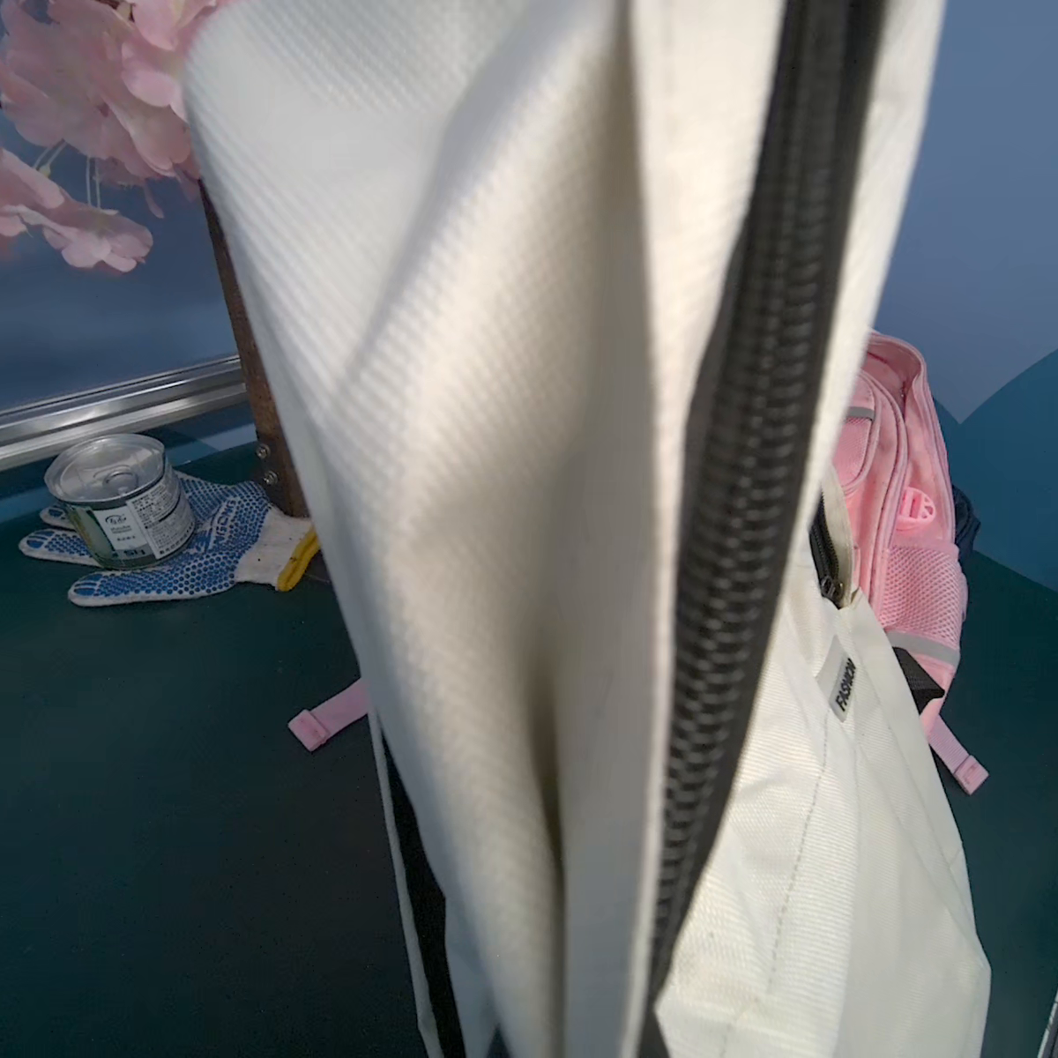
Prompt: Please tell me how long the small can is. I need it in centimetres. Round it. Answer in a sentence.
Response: I'd guess 9 cm.

